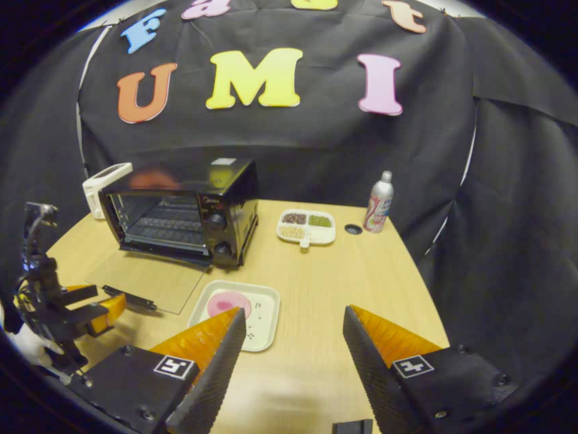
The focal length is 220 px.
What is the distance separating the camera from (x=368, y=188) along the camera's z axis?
0.766 m

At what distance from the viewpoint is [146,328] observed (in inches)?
10.66

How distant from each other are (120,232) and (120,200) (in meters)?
0.095

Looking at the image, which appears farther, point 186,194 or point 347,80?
point 347,80

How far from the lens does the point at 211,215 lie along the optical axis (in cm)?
36.9

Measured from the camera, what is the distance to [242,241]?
449 millimetres

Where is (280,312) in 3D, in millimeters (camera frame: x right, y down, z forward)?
(-16, 189, 347)

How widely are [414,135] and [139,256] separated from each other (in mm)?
977

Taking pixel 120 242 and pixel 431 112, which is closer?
pixel 120 242

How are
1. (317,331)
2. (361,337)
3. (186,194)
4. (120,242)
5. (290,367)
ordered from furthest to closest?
(120,242) > (186,194) > (317,331) > (290,367) > (361,337)

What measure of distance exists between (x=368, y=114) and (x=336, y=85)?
161 mm

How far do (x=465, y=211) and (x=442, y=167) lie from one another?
218 millimetres

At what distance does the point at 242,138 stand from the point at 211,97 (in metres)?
0.227

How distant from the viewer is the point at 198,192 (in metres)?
0.356

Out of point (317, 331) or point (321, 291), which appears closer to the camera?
point (317, 331)

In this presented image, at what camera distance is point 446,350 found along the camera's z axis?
6.0cm

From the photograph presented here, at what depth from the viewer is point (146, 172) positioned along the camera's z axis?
1.547 ft

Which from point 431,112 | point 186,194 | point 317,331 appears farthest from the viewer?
point 431,112

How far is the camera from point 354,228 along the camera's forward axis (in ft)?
2.000

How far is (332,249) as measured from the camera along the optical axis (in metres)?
0.521

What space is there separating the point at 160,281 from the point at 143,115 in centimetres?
77.7

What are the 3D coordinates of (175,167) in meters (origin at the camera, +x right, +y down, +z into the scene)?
(-0.294, -0.147, 0.494)

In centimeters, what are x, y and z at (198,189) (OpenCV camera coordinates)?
(-16.1, -5.7, 36.2)
